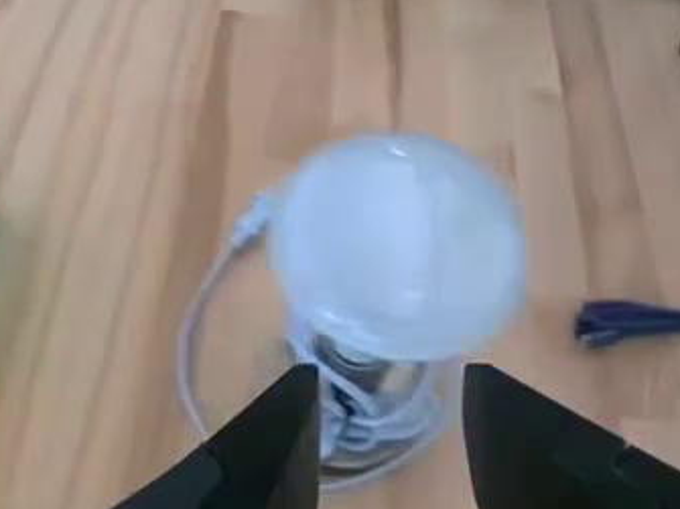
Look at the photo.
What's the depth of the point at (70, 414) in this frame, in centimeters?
34.7 centimeters

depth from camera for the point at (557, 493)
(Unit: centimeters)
7.1 centimeters

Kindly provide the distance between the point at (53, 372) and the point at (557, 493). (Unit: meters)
0.342 meters

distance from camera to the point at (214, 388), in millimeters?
364 millimeters

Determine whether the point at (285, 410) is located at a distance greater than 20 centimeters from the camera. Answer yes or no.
no

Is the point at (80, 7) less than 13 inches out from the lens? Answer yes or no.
no

